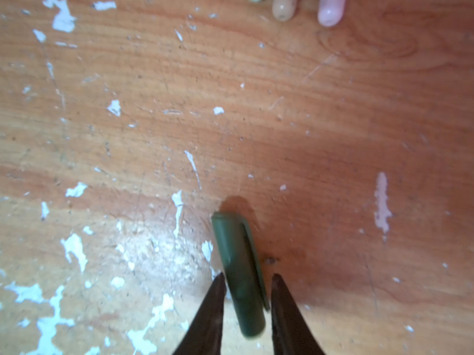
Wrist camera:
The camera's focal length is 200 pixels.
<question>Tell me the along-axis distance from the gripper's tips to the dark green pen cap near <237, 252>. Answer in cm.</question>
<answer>Close to 0.7 centimetres.</answer>
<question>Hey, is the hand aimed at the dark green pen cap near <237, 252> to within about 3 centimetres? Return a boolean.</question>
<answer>true</answer>
